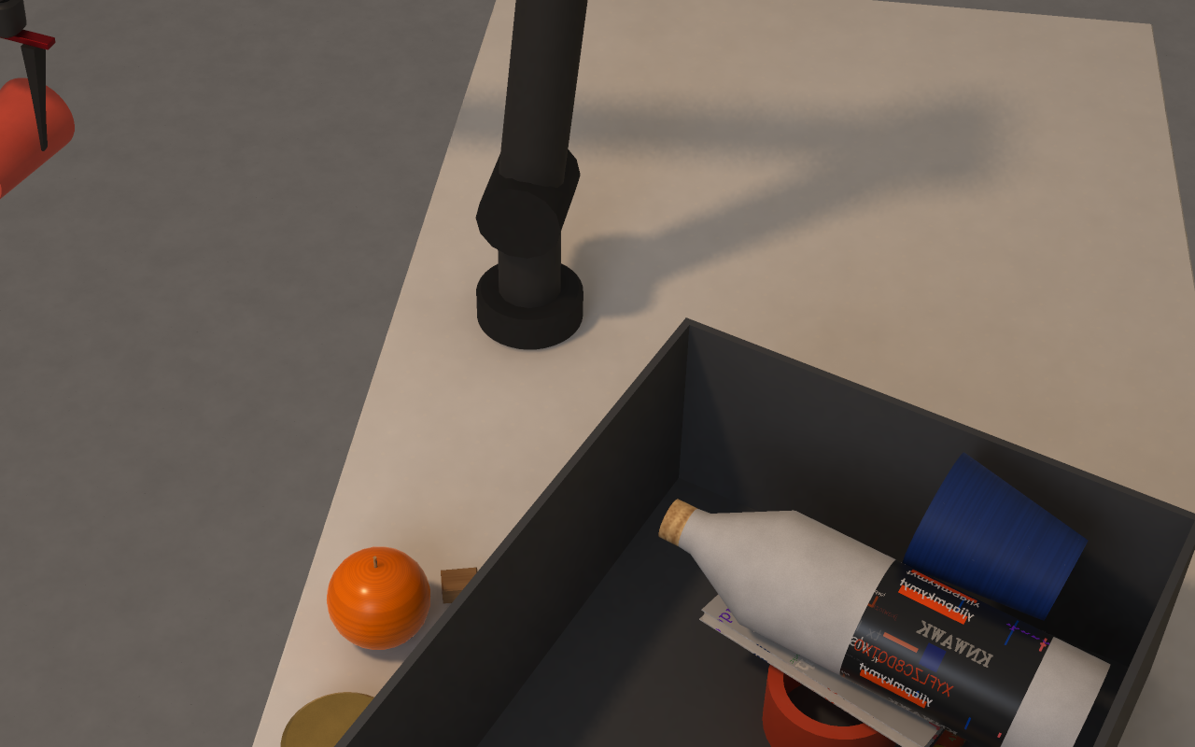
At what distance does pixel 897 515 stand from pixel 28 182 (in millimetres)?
2256

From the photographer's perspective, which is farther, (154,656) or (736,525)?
(154,656)

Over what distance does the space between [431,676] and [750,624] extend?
225mm

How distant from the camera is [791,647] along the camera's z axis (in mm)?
1239

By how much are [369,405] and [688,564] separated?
318mm

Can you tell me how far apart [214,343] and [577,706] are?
5.690 ft

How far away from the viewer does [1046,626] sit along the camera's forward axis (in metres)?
1.371

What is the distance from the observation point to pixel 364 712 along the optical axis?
1.107m

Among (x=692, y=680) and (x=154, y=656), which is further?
(x=154, y=656)

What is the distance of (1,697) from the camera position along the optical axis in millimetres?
2406

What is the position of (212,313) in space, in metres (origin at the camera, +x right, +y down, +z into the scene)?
(-0.629, -0.098, 2.971)

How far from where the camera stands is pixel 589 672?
1.340 metres

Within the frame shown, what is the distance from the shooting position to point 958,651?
1184 millimetres

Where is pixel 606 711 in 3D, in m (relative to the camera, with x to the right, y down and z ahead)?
(0.006, 0.244, 1.315)

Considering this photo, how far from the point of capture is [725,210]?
1749 millimetres

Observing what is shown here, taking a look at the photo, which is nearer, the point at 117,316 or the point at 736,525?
the point at 736,525

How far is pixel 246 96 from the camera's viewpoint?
342.0 centimetres

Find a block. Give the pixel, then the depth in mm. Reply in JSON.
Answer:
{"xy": [455, 582], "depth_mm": 1384}
